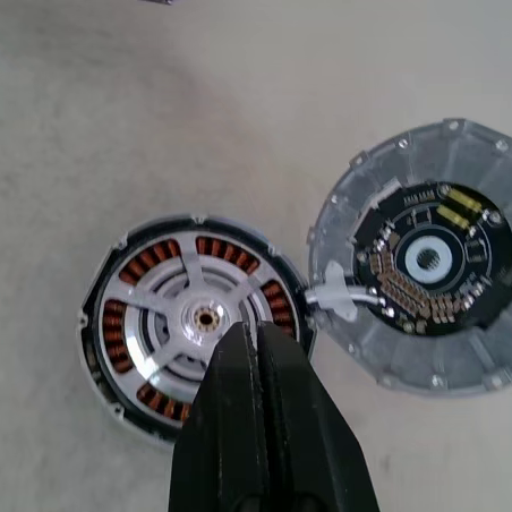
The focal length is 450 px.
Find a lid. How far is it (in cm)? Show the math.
Position in the image: (444, 221)
Edges: (440, 122), (440, 393)
Size in the image = 393 − 122 = 271 px
Actual size ≈ 7.4 cm
Depth = focal length × actual size / size in the image = 450 × 7.4 / 271 = 12.3 cm
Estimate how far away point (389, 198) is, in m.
0.131
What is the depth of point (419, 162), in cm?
12.6
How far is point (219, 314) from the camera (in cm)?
15.6
